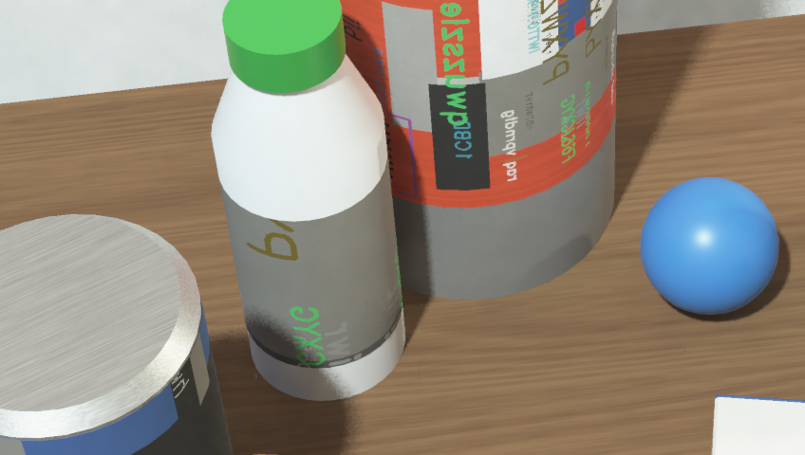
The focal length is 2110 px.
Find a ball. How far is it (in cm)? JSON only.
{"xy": [709, 245], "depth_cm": 59.0}
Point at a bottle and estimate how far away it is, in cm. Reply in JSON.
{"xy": [308, 201], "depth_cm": 54.4}
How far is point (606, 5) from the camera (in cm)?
57.5
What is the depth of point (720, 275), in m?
0.591
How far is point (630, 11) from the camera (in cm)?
79.2
